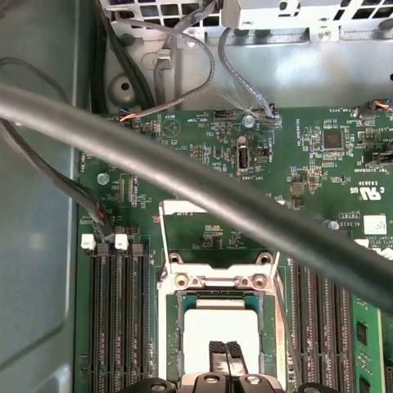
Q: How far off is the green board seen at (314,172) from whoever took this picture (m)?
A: around 0.204 meters
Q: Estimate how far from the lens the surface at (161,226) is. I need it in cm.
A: around 19.4 centimeters
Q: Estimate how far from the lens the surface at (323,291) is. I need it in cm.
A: around 19.3 centimeters
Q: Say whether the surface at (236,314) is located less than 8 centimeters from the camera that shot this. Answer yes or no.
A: no
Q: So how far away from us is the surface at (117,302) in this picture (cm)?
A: around 19.8 centimeters
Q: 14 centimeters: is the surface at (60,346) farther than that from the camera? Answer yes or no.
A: yes
